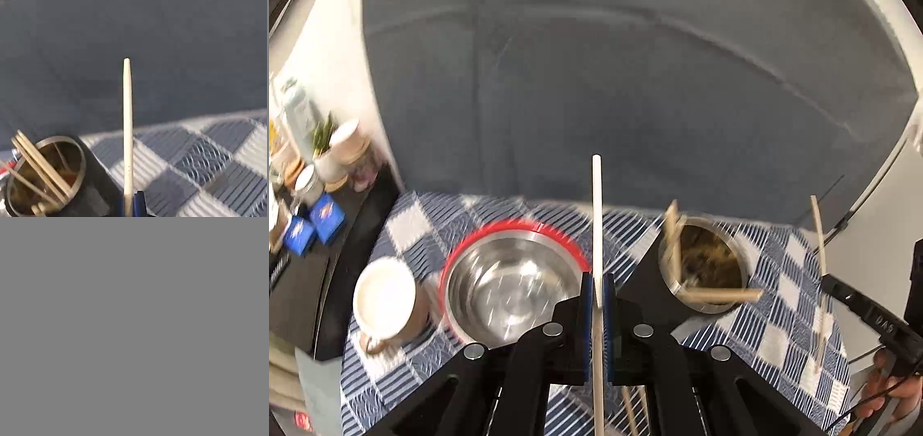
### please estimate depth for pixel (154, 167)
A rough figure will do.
~38 centimeters

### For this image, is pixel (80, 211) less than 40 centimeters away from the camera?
yes

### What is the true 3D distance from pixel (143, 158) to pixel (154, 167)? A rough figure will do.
~3 centimeters

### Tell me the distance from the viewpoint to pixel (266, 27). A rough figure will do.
~27 centimeters

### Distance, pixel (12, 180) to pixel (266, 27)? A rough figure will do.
~37 centimeters

